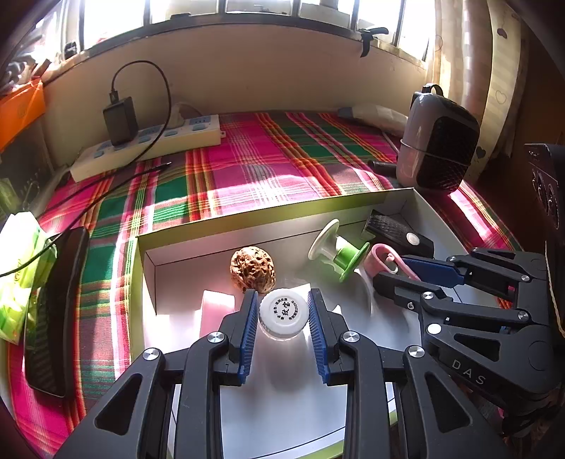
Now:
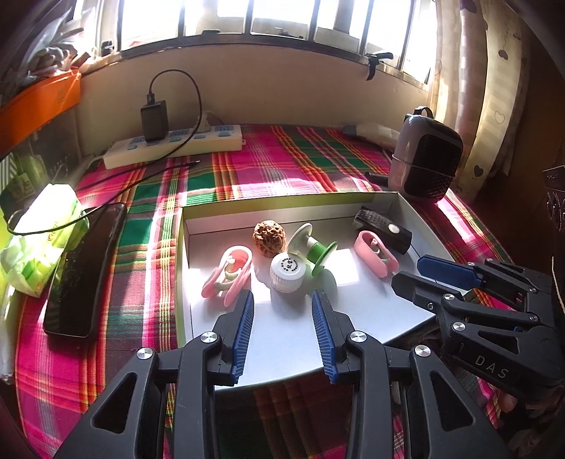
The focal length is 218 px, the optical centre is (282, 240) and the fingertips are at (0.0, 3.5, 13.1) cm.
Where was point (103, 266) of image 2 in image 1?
[66, 312]
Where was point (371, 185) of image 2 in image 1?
[377, 177]
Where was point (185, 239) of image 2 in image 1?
[147, 275]
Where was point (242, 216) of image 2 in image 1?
[217, 239]
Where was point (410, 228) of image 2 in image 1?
[429, 233]
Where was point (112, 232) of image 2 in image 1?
[74, 265]
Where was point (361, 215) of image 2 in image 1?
[372, 223]
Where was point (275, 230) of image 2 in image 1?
[256, 260]
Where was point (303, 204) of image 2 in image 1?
[296, 215]
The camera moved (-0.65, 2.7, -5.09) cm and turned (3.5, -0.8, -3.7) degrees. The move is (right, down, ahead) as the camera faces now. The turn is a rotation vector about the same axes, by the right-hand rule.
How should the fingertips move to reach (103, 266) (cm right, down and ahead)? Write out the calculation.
Same point in image 1: (66, 312)
Lens distortion: too large to triangulate
Depth by eye: about 14.6 cm
Right of the camera: about -16.1 cm
Down from the camera: about 2.3 cm
Offset = (right, down, depth) - fingertips = (-16.1, 2.3, 14.6) - (0.0, 3.5, 13.1) = (-16.1, -1.2, 1.5) cm
Between the fingers? no
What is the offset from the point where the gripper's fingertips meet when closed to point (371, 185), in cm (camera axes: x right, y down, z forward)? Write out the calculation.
Same point in image 1: (377, 177)
Lens distortion: significant, but it mostly cancels in the depth
With the camera's turn undone = (377, 177) rotated by (-3.5, 0.8, 3.7) degrees = (383, 197)
Disparity in x = 383 - 371 = 12 px
Pixels from centre = 383 - 282 = 101 px
Depth = (focal length * move right - pixels from centre * move ahead) / disparity = (218 * (-0.65) - 101 * (-5.09)) / 12 = (-141.7 - (-514.09)) / 12 = 372.39 / 12 = 31.0 cm
Right of the camera: about 13.8 cm
Down from the camera: about -8.5 cm
Offset = (right, down, depth) - fingertips = (13.8, -8.5, 31.0) - (0.0, 3.5, 13.1) = (13.8, -12.0, 17.9) cm
Between the fingers? no
